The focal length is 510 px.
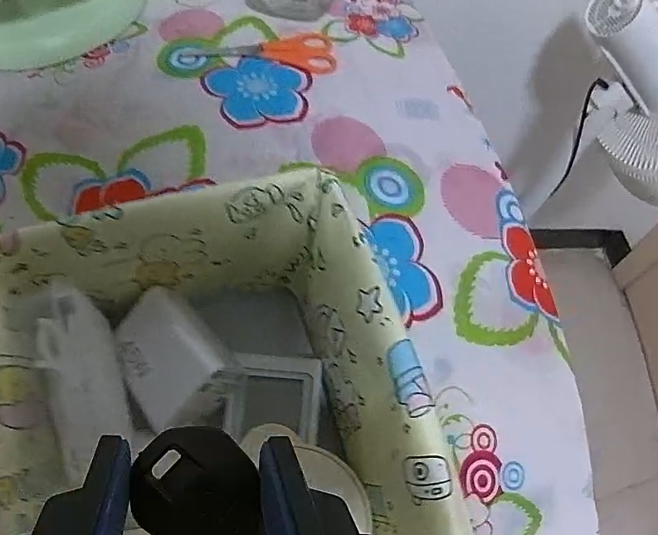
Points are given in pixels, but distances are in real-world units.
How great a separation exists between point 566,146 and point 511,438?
78.8cm

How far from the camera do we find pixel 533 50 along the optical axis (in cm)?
68.7

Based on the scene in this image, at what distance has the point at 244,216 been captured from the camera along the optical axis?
0.699 ft

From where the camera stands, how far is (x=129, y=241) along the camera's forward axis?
0.200 meters

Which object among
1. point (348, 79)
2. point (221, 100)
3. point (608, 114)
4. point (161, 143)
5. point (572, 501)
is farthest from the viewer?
point (608, 114)

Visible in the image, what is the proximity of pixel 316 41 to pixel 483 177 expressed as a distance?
0.185 metres

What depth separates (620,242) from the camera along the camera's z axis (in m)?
1.271

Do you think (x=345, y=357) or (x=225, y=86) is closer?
(x=345, y=357)

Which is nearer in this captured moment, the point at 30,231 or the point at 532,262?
the point at 30,231

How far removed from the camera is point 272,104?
1.207 ft

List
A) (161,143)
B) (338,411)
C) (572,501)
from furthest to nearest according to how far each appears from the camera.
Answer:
(161,143) > (572,501) > (338,411)

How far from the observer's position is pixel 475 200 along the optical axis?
1.164ft

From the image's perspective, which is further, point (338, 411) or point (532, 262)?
point (532, 262)

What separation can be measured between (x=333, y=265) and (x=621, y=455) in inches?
48.26

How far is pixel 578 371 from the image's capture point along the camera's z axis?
1.151m

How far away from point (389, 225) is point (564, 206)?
0.984 m

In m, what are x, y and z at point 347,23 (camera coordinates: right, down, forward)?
(0.029, -0.226, 0.441)

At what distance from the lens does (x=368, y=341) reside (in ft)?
0.627

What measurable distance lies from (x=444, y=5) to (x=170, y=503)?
67.0 centimetres

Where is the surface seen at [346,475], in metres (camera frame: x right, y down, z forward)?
(0.011, 0.088, 0.209)

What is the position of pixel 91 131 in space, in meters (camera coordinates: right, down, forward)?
(-0.166, -0.103, 0.333)

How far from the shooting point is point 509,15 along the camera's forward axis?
0.628m

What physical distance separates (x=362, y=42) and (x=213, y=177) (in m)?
0.206
